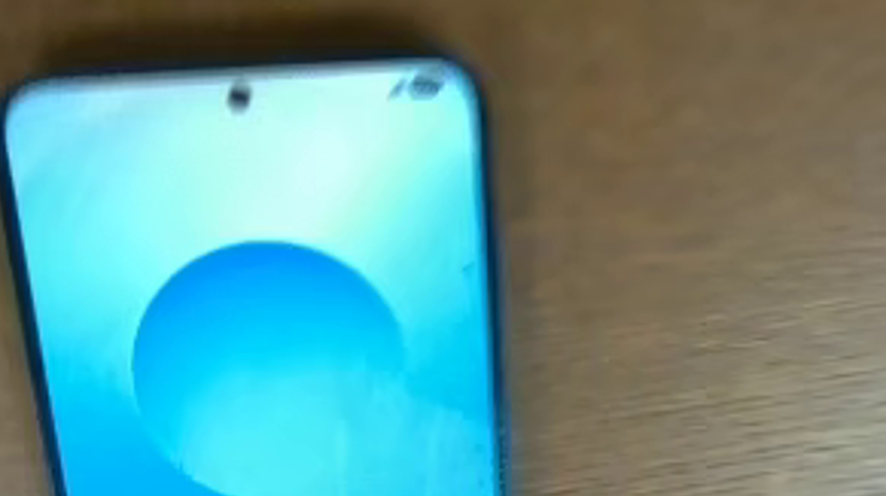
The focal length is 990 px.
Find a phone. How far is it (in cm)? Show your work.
Pixel: (251, 205)
Edge pixels: (54, 469), (501, 441)
Apparent size = sqrt((501 - 54)^2 + (469 - 441)^2) = 448 px
Actual size ≈ 7.4 cm
Depth = focal length * actual size / apparent size = 990 * 7.4 / 448 = 16.4 cm
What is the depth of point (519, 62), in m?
0.163
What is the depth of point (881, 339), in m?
0.182
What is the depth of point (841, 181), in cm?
17.4
